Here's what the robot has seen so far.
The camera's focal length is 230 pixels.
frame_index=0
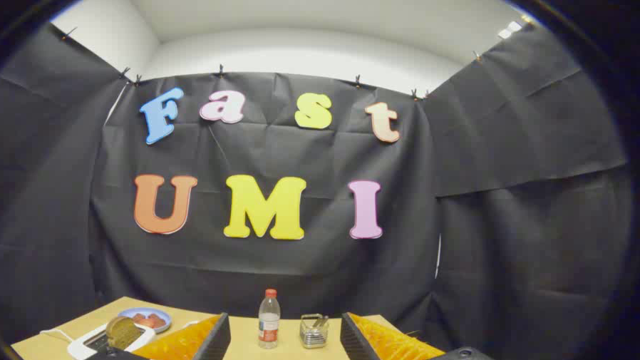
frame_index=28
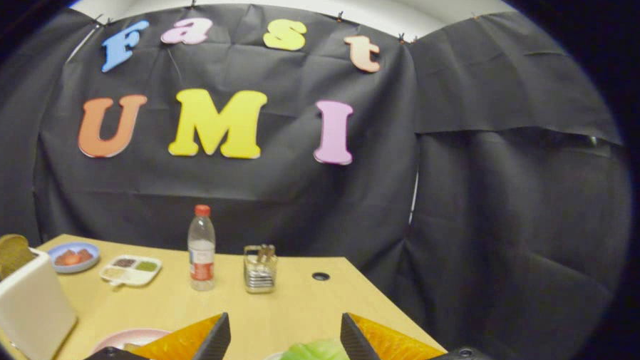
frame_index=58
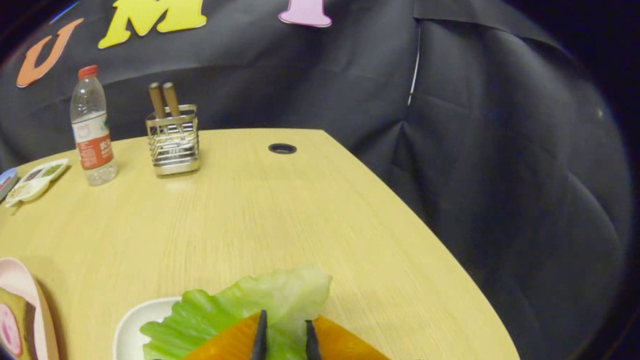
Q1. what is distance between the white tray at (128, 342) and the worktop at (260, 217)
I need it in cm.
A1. 21.2 centimetres

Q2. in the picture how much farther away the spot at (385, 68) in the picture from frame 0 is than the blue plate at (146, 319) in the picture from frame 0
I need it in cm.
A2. 105.5 centimetres

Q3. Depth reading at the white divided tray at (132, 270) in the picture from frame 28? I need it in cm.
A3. 40.0 centimetres

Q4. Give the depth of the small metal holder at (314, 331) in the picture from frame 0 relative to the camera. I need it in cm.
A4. 54.4 centimetres

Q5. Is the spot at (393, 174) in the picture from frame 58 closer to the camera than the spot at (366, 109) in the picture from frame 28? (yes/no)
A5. Yes

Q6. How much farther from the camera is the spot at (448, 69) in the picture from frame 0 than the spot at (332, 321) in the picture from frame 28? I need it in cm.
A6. 139.1 centimetres

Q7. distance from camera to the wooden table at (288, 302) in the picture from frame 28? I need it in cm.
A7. 45.3 centimetres

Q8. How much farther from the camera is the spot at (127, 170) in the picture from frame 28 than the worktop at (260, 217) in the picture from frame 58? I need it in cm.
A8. 39.2 centimetres

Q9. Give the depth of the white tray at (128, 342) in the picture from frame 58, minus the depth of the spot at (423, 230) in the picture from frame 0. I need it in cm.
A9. -97.5 centimetres

